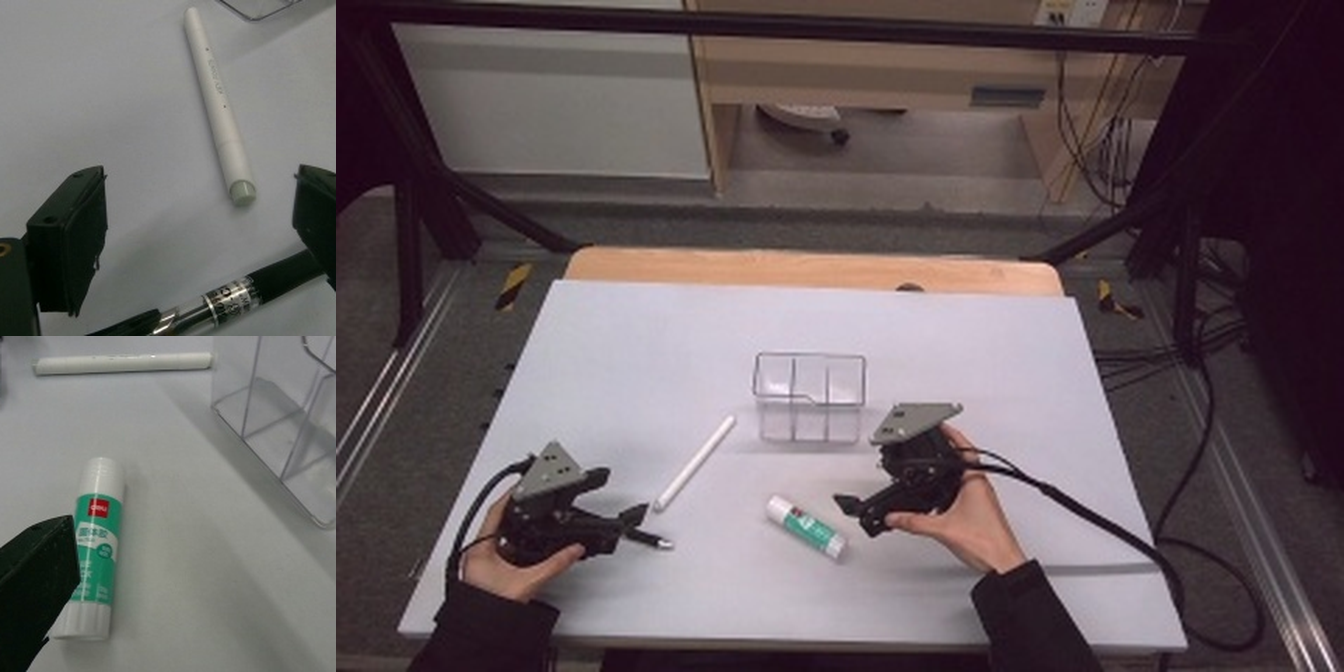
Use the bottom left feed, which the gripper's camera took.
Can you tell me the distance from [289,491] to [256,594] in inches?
2.74

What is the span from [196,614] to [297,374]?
12.6 centimetres

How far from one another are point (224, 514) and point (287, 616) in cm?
6.7

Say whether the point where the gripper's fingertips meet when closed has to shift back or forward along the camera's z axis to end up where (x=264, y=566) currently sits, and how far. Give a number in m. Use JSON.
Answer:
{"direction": "forward", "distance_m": 0.055}

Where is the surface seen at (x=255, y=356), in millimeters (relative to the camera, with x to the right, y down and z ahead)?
(45, -76, 152)

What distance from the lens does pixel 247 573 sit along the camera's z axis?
0.165 metres

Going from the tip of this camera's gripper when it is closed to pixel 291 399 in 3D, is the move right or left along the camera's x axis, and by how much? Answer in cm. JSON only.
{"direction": "right", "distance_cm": 4.1}

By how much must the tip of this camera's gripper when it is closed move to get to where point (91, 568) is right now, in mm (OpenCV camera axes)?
(-56, 25, 38)

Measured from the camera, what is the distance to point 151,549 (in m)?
0.177

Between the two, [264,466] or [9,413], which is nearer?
[264,466]

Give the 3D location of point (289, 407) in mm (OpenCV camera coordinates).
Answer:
(61, -49, 149)

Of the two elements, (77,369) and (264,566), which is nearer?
(264,566)

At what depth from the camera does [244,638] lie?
5.87 inches

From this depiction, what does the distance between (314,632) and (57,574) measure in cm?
13.0

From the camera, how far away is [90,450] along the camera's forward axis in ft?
0.713

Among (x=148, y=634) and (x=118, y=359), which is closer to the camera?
(x=148, y=634)

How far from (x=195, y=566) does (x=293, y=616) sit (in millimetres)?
58

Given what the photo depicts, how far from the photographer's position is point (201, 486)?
0.641 feet

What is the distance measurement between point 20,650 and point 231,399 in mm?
179

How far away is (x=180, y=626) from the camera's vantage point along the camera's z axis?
15.5cm

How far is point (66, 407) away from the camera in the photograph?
240 mm

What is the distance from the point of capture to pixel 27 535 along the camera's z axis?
0.079m

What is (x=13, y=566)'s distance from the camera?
66 mm

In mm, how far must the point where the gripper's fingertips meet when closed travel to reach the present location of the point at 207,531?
69

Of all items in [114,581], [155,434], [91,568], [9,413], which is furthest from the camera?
[9,413]

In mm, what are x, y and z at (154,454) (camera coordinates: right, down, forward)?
(-9, -34, 211)

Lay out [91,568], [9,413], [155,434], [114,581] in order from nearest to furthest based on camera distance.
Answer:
[91,568] < [114,581] < [155,434] < [9,413]
